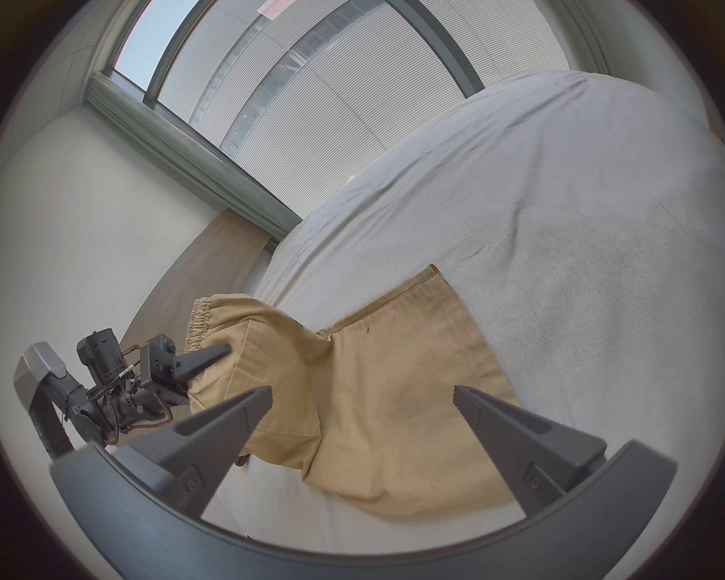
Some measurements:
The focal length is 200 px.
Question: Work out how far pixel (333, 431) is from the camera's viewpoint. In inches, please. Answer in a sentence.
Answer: The picture puts pixel (333, 431) at a depth of 9.2 inches.

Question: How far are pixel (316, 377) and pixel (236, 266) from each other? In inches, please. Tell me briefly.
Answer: Straight-line distance, pixel (316, 377) to pixel (236, 266): 42.4 inches.

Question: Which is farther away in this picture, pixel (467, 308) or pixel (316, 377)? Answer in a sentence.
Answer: Between pixel (467, 308) and pixel (316, 377), the object deeper in the scene is pixel (316, 377).

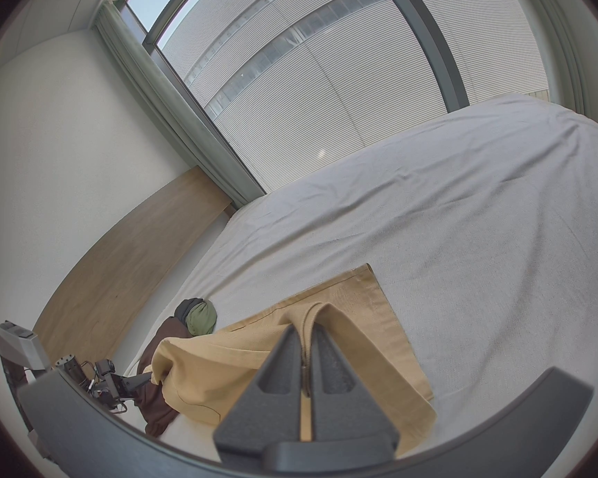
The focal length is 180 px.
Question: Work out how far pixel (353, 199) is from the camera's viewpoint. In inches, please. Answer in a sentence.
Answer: The picture puts pixel (353, 199) at a depth of 20.2 inches.

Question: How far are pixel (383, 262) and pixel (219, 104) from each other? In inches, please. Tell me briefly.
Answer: Straight-line distance, pixel (383, 262) to pixel (219, 104): 53.9 inches.

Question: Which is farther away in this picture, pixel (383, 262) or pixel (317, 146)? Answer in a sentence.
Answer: Between pixel (383, 262) and pixel (317, 146), the object deeper in the scene is pixel (317, 146).

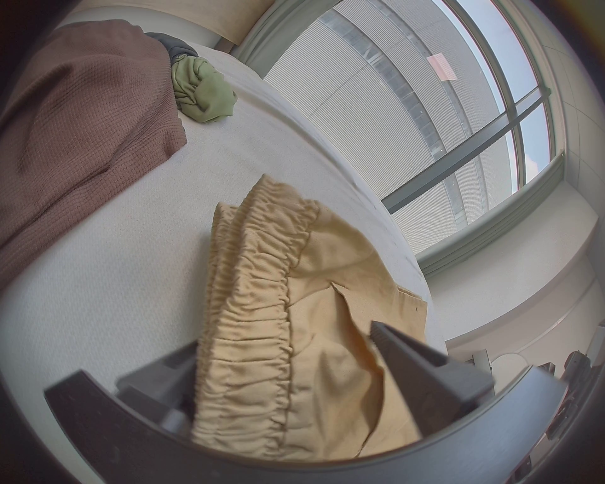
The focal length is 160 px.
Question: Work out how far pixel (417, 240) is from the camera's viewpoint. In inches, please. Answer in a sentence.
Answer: The picture puts pixel (417, 240) at a depth of 57.4 inches.

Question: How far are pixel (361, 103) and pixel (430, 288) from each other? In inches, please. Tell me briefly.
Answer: Straight-line distance, pixel (361, 103) to pixel (430, 288): 76.5 inches.

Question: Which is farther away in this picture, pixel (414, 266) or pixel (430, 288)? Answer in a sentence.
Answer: Between pixel (414, 266) and pixel (430, 288), the object deeper in the scene is pixel (430, 288).

